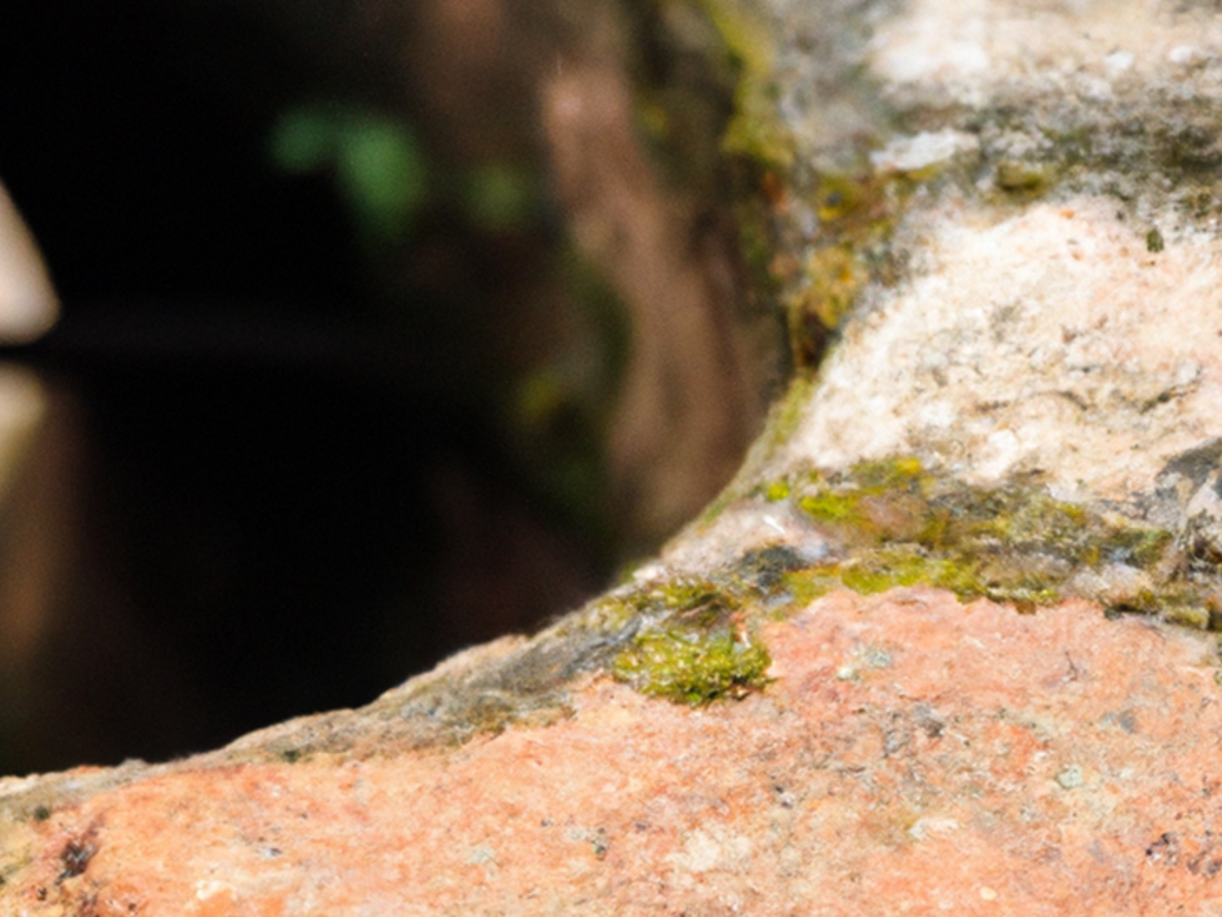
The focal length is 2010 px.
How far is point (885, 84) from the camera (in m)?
0.42
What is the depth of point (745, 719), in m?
0.32
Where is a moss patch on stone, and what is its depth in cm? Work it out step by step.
Pixel: (693, 665)
Edges: (611, 665), (767, 665)
Size in pixels = 767 − 611 = 156 px
Real size ≈ 2.6 cm
Distance = focal length × real size / size in pixels = 2010 × 2.6 / 156 = 33.5 cm
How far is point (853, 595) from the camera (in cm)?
34.1
